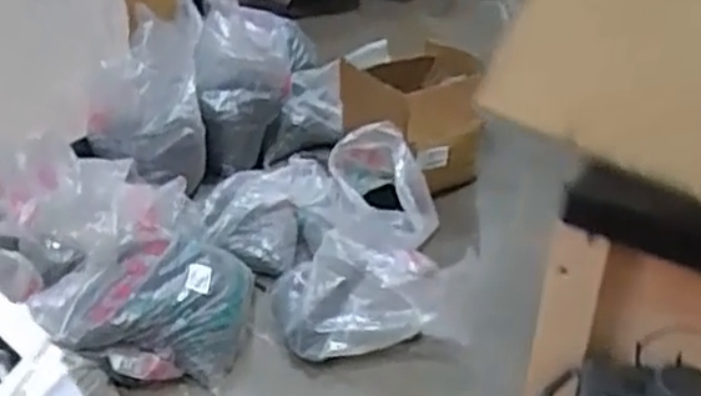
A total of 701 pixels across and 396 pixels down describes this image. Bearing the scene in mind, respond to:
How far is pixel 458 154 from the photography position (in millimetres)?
2176

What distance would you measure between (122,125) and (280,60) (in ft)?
1.494

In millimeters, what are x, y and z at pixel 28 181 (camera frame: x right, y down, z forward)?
(-629, -32, 1650)

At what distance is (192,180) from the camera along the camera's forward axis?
198.6 cm

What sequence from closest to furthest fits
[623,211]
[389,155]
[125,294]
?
[623,211]
[125,294]
[389,155]

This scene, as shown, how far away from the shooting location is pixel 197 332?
1544 mm

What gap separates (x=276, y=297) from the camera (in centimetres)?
178.5

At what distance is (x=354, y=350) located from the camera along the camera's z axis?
5.370 feet

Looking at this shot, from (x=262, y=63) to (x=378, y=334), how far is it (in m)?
0.879

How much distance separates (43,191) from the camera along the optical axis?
1.650m

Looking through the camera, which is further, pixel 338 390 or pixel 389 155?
pixel 389 155

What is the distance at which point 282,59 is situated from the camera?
2.233 metres

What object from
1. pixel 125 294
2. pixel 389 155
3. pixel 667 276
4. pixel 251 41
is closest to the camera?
pixel 667 276

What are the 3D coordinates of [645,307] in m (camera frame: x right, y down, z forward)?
(0.183, 0.068, 0.547)

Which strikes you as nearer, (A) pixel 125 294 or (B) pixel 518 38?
(B) pixel 518 38

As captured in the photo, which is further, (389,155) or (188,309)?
(389,155)

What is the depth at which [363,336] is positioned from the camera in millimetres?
1637

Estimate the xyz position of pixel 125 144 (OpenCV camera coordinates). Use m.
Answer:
(-0.530, -0.127, 2.007)

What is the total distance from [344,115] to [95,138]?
68.5 centimetres

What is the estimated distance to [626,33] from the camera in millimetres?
556

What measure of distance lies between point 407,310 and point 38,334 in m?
1.292

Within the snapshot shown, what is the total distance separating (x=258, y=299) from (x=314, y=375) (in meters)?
0.256

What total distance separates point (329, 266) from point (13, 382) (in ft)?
4.253
